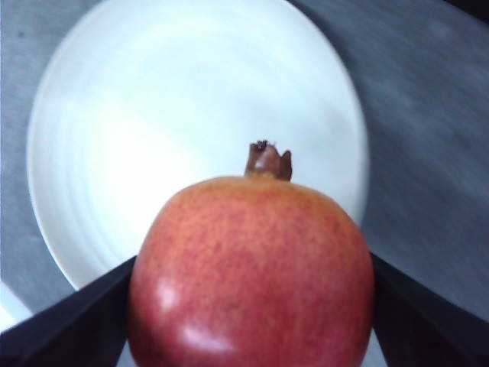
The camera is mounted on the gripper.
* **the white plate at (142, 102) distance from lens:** 8.9 inches
